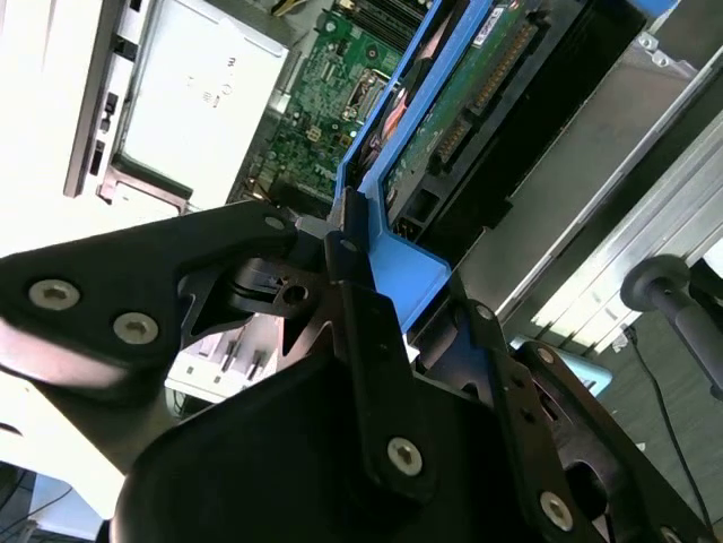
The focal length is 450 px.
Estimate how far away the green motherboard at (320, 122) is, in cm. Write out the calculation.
Physical span ≈ 15.9 cm
Edges: (290, 184), (365, 33)
Span in the image = √((365 - 290)² + (184 - 33)²) = 169 px
Distance = focal length × physical span / span in the image = 450 × 15.9 / 169 = 42.3 cm
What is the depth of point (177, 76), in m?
0.280
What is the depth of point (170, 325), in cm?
7.1
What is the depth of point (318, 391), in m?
0.077
